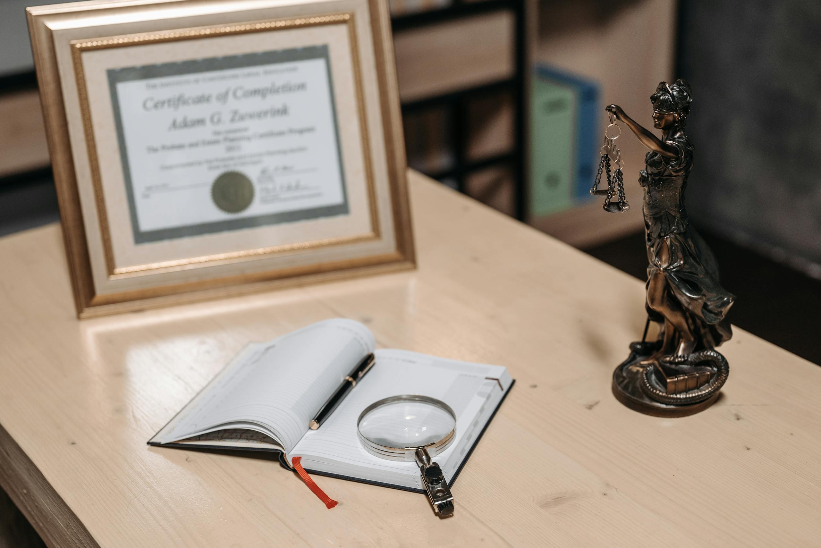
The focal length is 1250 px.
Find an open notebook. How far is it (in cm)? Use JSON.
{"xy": [308, 381], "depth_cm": 110.3}
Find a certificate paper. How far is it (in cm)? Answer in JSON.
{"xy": [229, 142], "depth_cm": 129.9}
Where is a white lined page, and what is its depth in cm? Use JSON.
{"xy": [277, 383], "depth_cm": 109.9}
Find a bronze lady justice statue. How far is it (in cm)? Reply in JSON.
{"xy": [674, 276], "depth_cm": 105.7}
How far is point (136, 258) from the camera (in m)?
1.285
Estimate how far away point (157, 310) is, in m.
1.296
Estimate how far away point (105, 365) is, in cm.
120.9
